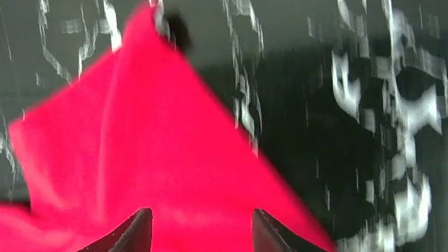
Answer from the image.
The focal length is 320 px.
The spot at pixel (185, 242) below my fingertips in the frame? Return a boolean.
True.
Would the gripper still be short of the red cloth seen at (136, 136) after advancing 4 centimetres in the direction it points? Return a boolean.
true
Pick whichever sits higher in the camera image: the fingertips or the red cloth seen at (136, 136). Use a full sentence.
In the camera image, the red cloth seen at (136, 136) appears higher than the fingertips.
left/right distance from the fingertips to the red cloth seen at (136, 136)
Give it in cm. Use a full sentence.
Measured left/right from the fingertips, the red cloth seen at (136, 136) sits 4.2 centimetres to the left.
